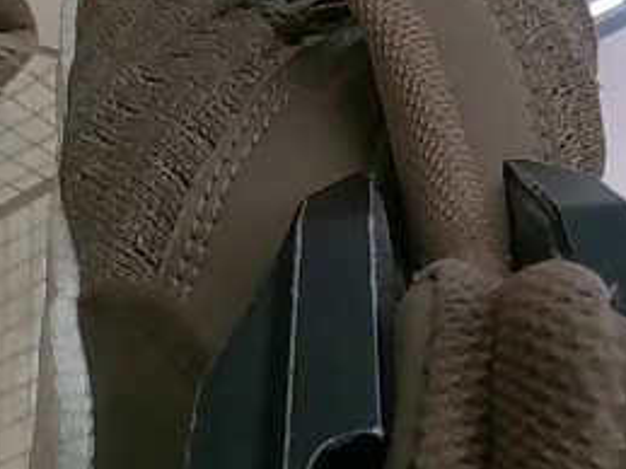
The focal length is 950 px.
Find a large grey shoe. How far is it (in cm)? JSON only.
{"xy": [424, 61], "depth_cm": 9.7}
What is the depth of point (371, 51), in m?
0.102
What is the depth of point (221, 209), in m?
0.100
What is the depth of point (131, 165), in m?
0.112
